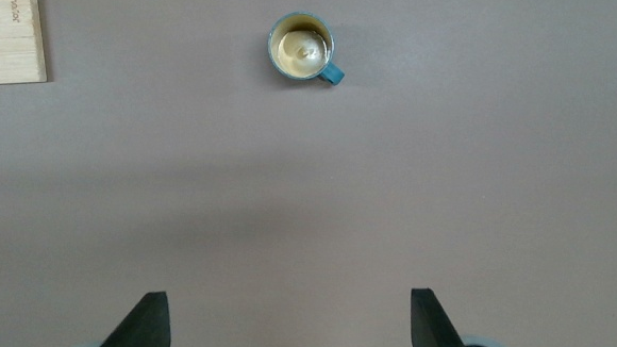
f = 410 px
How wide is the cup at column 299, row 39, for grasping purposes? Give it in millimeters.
My estimate is 91mm.
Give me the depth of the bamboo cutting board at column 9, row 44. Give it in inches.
23.3in or so.
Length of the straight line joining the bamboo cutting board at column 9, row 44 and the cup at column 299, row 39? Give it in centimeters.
Straight line: 42.2cm.
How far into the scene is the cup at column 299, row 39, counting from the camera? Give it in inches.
Estimated at 23.8in.
